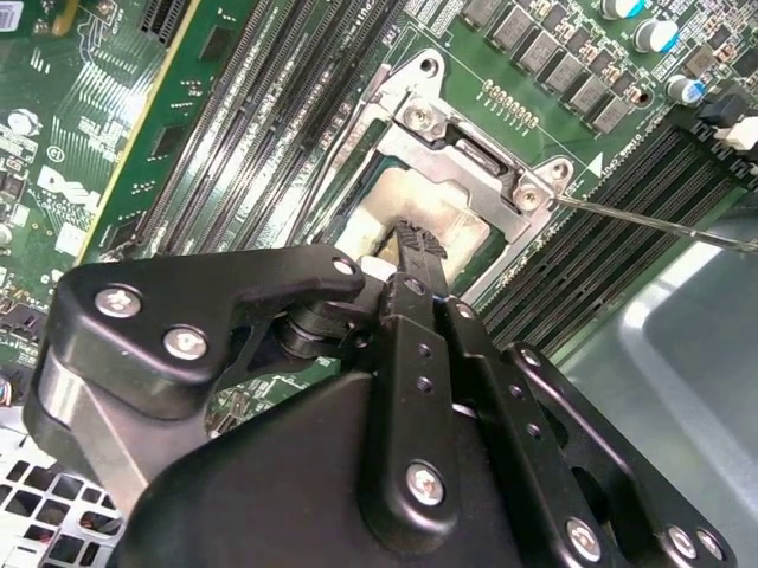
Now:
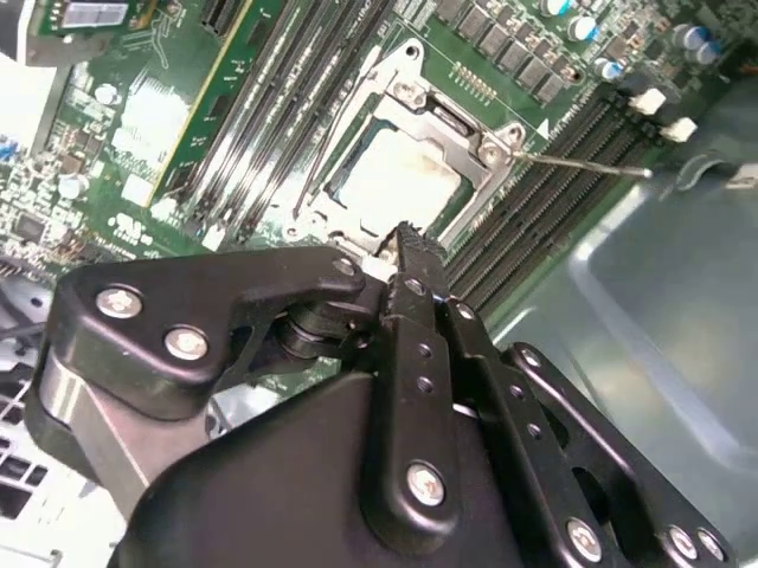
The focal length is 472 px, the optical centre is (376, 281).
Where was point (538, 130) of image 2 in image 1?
[589, 167]
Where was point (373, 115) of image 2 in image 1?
[377, 149]
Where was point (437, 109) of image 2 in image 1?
[461, 141]
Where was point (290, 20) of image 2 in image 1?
[266, 24]
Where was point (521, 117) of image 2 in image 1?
[569, 151]
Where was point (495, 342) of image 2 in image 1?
hidden
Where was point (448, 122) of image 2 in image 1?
[474, 158]
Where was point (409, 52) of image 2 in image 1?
[424, 67]
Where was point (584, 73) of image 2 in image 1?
[653, 94]
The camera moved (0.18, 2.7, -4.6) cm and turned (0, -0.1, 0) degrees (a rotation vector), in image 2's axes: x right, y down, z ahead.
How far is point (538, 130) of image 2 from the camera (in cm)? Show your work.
Same point in image 1: (589, 167)
Lens distortion: small
With the camera's turn undone = (589, 167) rotated by (0, 0.1, 0) degrees = (590, 167)
Disparity in x = 590 - 538 = 52 px
Pixels from centre = 590 - 376 = 214 px
Depth = (focal length * move right - pixels from centre * move ahead) / disparity = (472 * 0.18 - 214 * (-4.6)) / 52 = (84.96 - (-984.4)) / 52 = 1069.36 / 52 = 20.6 cm
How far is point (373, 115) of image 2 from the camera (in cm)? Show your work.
Same point in image 1: (377, 149)
Lens distortion: small
With the camera's turn undone = (377, 149) rotated by (0, 0.1, 0) degrees = (378, 149)
Disparity in y = 149 - 115 = 34 px
Pixels from centre = 149 - 281 = -132 px
Depth = (focal length * move down - pixels from centre * move ahead) / disparity = (472 * 2.7 - (-132) * (-4.6)) / 34 = (1274.4 - 607.2) / 34 = 667.2 / 34 = 19.6 cm
